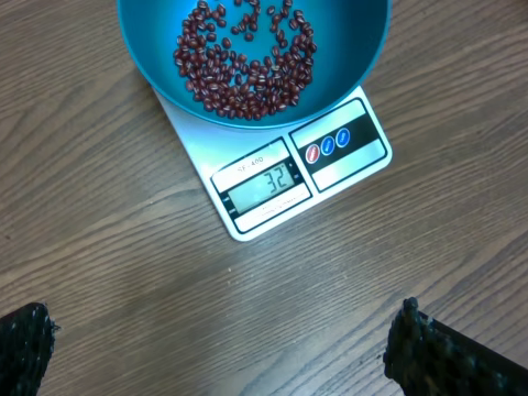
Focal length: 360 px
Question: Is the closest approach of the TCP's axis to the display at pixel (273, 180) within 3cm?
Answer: No.

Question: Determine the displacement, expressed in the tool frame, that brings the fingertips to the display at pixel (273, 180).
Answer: 3.8cm to the right / 4.3cm down / 19.7cm forward.

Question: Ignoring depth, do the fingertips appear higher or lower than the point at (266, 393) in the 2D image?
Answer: Higher.

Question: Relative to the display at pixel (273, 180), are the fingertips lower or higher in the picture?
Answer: Lower.

